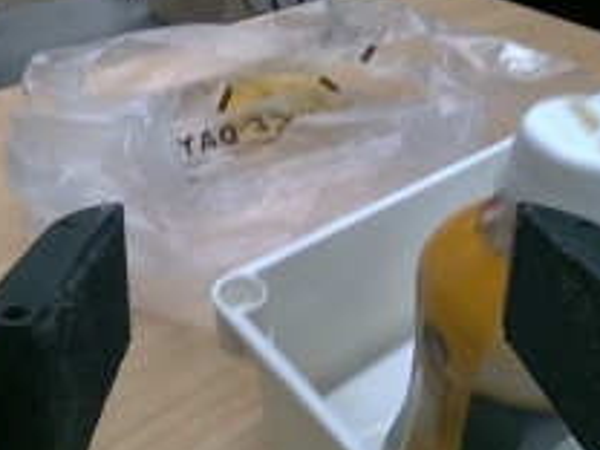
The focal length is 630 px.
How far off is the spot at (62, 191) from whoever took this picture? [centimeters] It's about 25.4 centimeters away.
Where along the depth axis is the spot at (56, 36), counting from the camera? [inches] About 77.5 inches from the camera.
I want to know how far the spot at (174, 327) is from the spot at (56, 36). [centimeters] 193.8 centimeters or so.
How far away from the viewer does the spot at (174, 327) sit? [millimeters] Close to 305 millimeters.
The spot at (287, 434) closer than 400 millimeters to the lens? yes
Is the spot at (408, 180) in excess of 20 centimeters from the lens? yes
